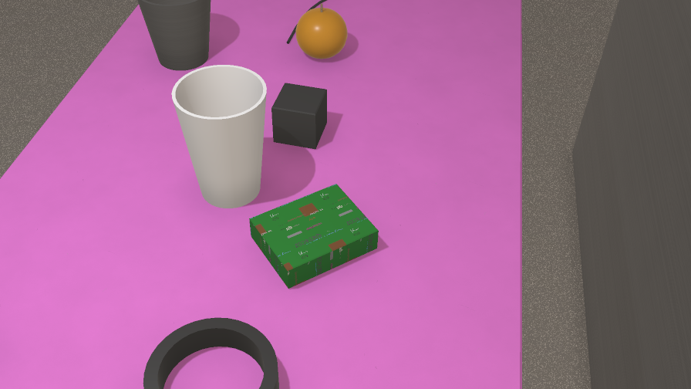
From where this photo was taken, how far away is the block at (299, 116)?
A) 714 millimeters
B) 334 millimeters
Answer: A
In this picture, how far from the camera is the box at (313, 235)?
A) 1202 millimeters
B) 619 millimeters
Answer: B
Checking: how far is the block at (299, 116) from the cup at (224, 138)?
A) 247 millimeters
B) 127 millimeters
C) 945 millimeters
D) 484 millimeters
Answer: B
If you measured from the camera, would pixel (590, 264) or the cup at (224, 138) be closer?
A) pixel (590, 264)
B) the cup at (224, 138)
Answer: B
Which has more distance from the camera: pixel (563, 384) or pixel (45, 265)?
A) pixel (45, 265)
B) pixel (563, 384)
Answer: B
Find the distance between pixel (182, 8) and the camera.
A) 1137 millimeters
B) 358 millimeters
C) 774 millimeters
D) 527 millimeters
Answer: C
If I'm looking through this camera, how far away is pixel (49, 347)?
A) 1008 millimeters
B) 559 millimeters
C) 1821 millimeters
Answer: B
